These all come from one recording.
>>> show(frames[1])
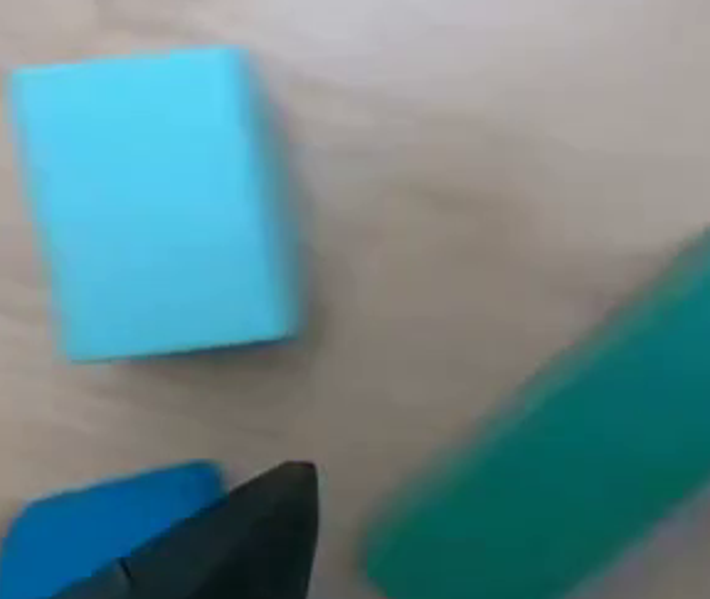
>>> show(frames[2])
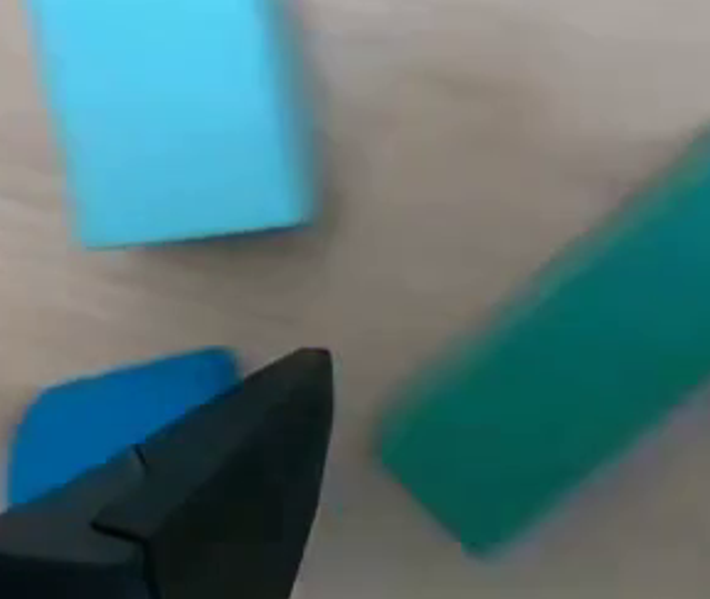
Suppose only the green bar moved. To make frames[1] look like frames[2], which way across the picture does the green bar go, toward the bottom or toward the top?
toward the top
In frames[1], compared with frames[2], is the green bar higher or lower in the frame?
lower
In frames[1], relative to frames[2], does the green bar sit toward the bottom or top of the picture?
bottom
